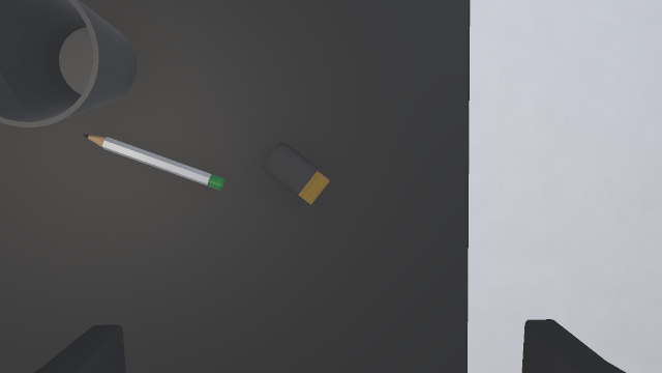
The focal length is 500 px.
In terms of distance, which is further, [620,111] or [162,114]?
[620,111]

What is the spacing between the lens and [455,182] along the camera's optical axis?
40.4cm

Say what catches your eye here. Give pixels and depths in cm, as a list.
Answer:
- pencil (157, 162): 37.9 cm

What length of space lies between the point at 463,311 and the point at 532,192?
0.749 metres

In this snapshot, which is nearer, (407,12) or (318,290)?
(407,12)

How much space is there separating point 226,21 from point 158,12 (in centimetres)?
5.0

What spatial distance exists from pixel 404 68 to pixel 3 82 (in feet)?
0.895

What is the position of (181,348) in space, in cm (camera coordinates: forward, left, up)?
(41.6, 12.5, -13.6)

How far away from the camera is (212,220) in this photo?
398mm

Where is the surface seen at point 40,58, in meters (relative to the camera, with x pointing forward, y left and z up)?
(0.346, 0.203, 0.089)

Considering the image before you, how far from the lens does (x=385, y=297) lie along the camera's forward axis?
418 millimetres

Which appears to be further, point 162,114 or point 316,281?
point 316,281

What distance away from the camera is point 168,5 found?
0.368m

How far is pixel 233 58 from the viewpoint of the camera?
1.238 ft

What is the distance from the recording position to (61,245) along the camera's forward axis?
395 mm

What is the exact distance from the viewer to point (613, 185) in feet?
3.602

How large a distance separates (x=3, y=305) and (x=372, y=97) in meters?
0.340

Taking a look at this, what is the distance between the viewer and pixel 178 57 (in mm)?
375
